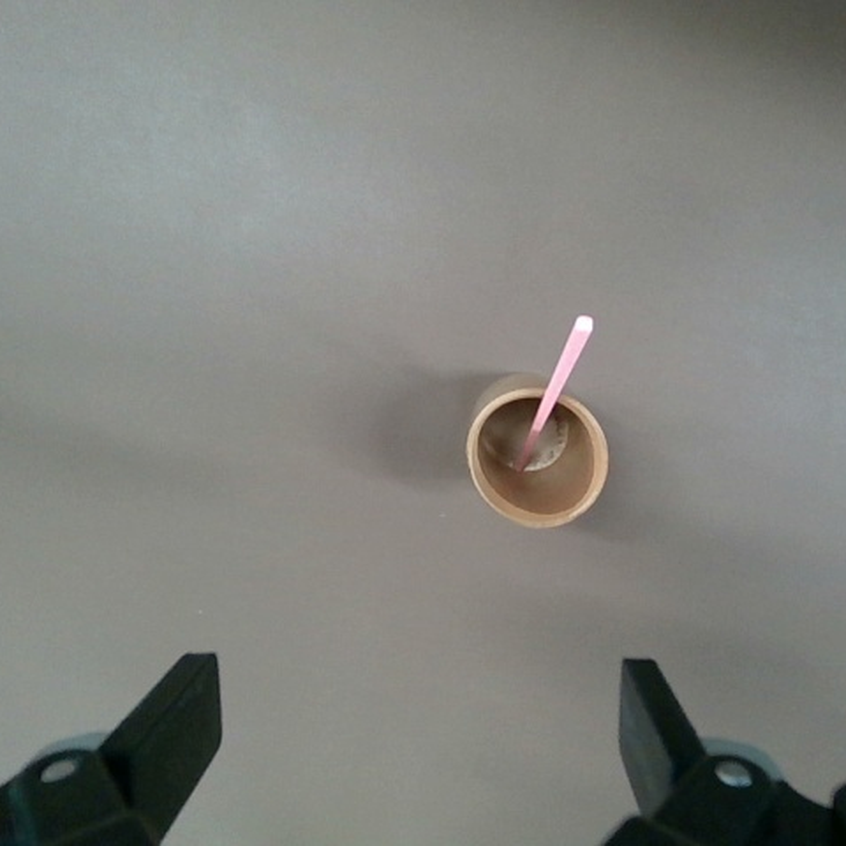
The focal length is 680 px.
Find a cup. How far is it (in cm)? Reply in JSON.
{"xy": [559, 485], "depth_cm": 45.2}
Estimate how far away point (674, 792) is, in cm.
10.4
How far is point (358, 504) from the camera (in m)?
0.531
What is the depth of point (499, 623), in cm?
54.5
